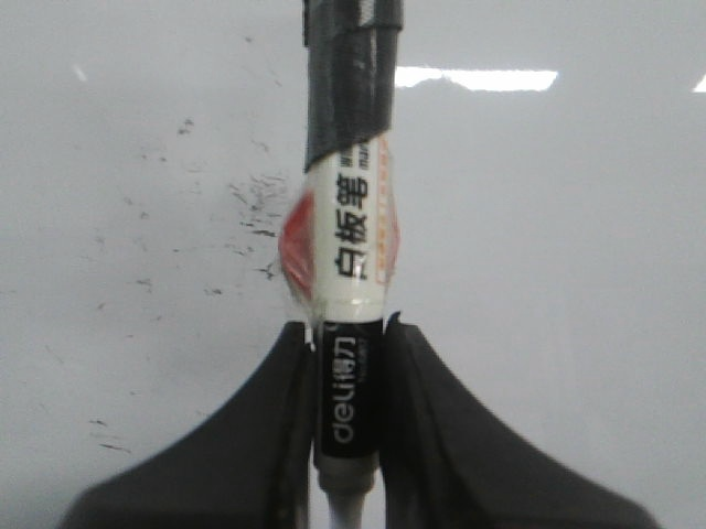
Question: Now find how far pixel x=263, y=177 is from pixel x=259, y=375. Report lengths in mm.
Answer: 134 mm

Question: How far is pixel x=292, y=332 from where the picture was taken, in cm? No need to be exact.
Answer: 11 cm

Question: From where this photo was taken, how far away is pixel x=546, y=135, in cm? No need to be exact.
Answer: 22 cm

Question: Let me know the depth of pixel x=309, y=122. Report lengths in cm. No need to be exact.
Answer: 11 cm

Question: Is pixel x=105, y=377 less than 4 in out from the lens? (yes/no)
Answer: no

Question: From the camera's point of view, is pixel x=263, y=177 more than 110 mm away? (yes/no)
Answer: yes

